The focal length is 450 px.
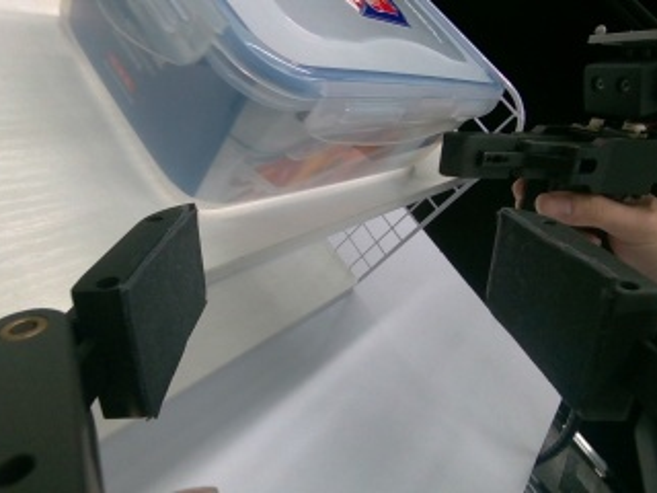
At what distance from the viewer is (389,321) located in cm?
50.6

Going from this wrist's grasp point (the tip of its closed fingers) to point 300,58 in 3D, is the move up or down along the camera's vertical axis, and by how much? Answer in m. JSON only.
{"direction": "up", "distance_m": 0.051}

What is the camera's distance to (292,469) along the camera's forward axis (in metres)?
0.34

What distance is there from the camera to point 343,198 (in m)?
0.23

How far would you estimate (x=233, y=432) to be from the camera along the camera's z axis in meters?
0.33

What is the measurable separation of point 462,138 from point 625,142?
8.2cm

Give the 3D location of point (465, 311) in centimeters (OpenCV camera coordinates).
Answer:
(18.4, 8.7, 60.5)

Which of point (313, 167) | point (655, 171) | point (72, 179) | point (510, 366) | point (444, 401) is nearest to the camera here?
point (72, 179)

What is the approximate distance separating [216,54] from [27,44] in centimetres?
9.8

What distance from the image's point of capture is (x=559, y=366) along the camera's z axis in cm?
8.7

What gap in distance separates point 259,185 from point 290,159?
17 millimetres

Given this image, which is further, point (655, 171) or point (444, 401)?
point (444, 401)

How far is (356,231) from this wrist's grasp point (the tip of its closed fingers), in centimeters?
46.1

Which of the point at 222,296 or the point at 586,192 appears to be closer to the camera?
the point at 586,192

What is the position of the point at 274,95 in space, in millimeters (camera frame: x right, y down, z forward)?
(-16, -43, 127)

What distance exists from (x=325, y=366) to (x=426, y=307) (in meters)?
0.19

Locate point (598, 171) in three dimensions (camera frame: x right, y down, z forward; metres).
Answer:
(0.136, -0.038, 0.227)

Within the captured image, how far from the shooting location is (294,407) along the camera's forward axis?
37.2 cm

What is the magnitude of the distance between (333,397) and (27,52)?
1.104ft

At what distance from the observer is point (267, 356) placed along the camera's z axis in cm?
38.5

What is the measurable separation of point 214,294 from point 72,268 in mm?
242

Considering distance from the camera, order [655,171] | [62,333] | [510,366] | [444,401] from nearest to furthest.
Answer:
[62,333]
[655,171]
[444,401]
[510,366]

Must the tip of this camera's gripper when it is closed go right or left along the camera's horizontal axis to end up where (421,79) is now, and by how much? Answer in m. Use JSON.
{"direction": "right", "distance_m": 0.035}

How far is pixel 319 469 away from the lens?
35.3 cm

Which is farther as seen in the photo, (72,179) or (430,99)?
(430,99)

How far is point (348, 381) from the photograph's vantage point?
422 mm

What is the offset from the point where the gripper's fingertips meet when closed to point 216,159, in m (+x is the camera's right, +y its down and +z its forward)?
(-0.040, -0.025, 0.041)
